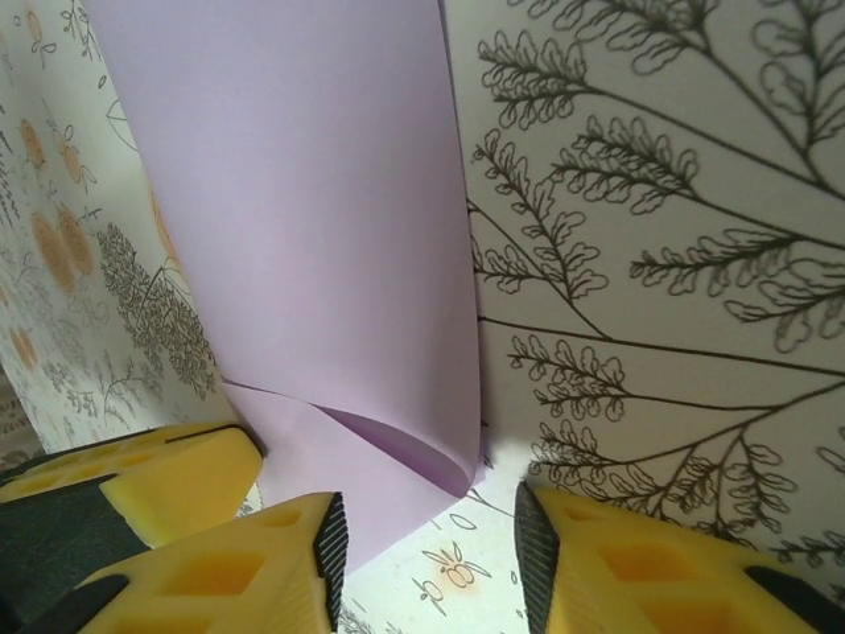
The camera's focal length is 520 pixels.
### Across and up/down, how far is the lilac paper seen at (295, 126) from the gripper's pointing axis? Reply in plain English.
The in-plane displacement from the gripper axis to the lilac paper seen at (295, 126) amounts to 1.0 in to the left and 2.5 in up.

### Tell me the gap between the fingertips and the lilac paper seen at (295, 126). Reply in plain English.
Measured from the fingertips, the lilac paper seen at (295, 126) is 3.0 in away.

